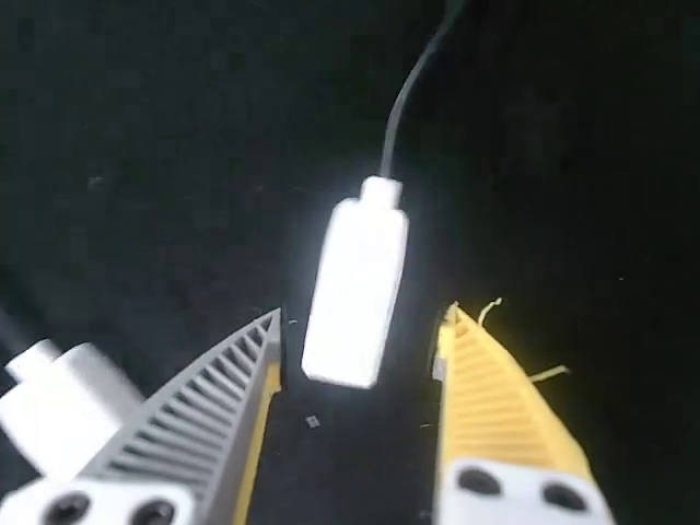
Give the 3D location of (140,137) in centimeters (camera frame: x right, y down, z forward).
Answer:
(-6.0, -3.6, 15.3)

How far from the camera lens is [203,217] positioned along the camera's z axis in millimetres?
158

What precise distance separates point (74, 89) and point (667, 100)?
0.179m

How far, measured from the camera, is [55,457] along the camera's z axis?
6.20 inches

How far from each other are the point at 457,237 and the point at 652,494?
0.119 metres

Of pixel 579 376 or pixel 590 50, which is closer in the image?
pixel 590 50

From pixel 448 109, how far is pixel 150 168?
94 millimetres

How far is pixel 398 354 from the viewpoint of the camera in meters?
0.169

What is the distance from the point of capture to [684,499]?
178mm

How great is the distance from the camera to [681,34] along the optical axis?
0.482 ft

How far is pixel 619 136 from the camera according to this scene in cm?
15.3

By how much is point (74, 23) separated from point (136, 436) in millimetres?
124

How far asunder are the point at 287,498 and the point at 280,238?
0.311 ft

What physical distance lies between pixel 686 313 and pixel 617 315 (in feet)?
0.075

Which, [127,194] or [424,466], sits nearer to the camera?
[127,194]

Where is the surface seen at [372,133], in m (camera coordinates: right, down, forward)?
(0.011, -0.037, 0.153)

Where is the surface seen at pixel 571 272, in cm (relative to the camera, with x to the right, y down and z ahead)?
(7.6, 0.6, 16.2)

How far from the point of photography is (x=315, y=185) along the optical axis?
15.7 centimetres

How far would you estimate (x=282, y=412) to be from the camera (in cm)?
17.3

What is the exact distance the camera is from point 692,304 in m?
0.163
